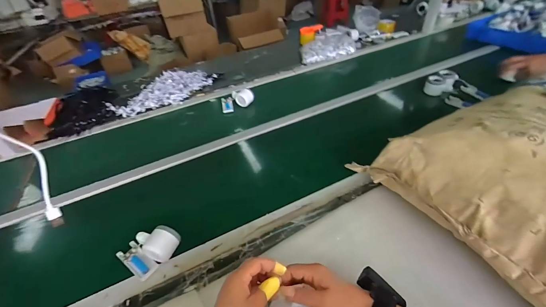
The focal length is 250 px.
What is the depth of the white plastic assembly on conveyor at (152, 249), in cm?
51.8
